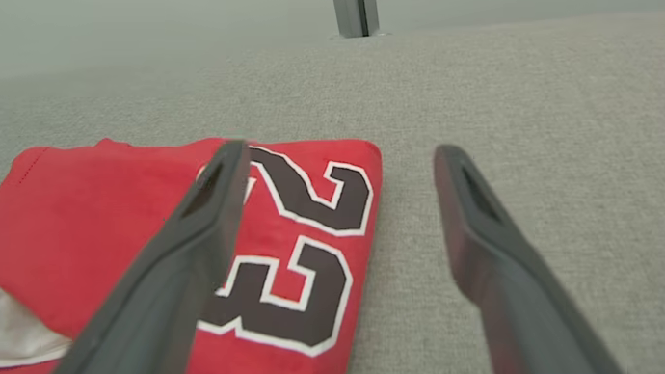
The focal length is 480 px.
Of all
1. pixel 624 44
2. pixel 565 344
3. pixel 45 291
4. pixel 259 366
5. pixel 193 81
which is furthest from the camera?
pixel 193 81

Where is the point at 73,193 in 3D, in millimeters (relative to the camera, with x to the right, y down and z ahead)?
(-120, 2, 222)

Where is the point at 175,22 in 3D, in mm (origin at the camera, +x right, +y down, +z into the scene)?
(-252, -264, 733)

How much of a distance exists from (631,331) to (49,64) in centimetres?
94.3

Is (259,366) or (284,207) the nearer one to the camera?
(259,366)

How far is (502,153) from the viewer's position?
9.78 inches

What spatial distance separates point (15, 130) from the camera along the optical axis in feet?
1.23

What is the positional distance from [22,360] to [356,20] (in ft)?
2.01

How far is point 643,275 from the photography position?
0.18 metres

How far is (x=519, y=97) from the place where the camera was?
28.7cm

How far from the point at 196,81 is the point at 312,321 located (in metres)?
0.28

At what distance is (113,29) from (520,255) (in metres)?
0.83

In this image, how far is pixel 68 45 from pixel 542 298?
91.2cm

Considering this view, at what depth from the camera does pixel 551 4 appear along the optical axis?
620 mm

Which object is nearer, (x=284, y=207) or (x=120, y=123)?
(x=284, y=207)

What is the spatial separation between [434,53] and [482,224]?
0.30 m

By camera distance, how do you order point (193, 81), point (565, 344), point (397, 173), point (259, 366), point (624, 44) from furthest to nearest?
point (193, 81) → point (624, 44) → point (397, 173) → point (259, 366) → point (565, 344)

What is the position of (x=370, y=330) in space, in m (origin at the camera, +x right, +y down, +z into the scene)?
(0.015, 0.055, 0.189)

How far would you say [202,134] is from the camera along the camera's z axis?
312 mm

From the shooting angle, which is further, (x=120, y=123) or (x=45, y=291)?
(x=120, y=123)

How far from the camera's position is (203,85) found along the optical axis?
0.38 m

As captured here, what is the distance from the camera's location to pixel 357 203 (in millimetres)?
202

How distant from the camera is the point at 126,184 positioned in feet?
0.72
